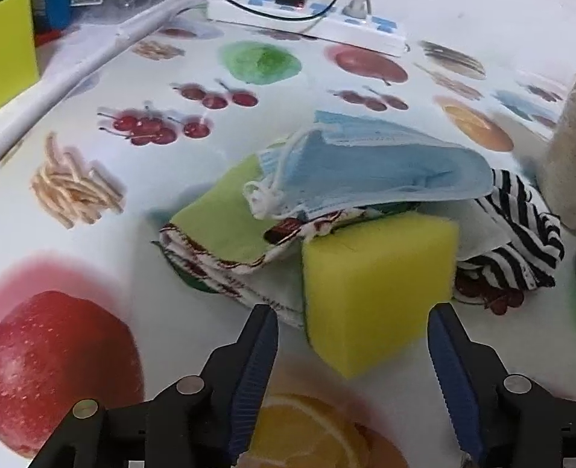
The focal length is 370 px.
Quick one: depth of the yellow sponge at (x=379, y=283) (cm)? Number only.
11.9
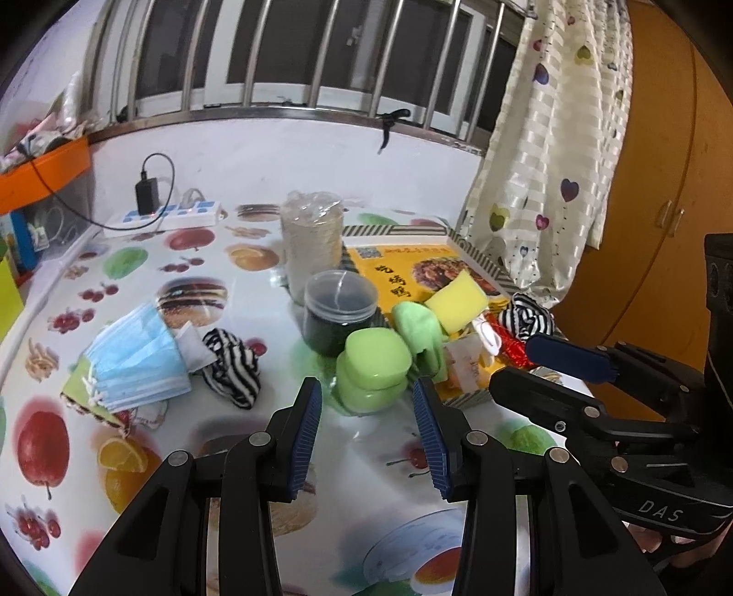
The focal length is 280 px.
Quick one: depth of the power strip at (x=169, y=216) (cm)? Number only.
41.0
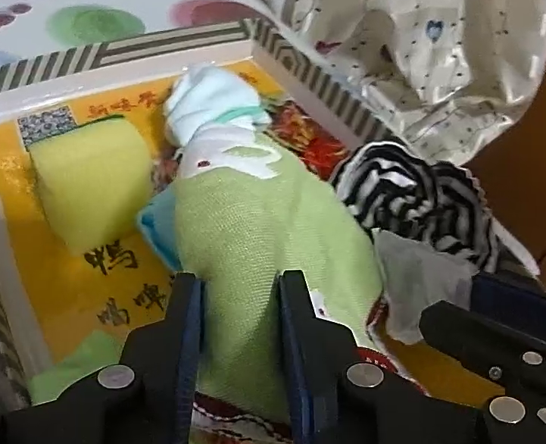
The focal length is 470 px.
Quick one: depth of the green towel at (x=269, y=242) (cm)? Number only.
12.7
